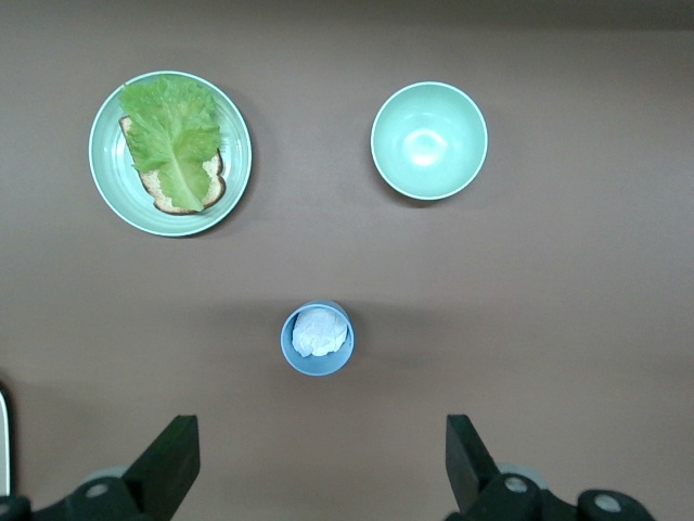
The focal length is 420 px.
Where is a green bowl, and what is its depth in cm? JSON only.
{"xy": [429, 129], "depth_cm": 52.6}
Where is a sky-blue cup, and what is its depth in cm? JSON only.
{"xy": [315, 366], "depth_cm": 48.4}
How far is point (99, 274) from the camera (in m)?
0.548
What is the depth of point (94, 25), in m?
0.523
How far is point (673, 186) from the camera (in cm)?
54.4
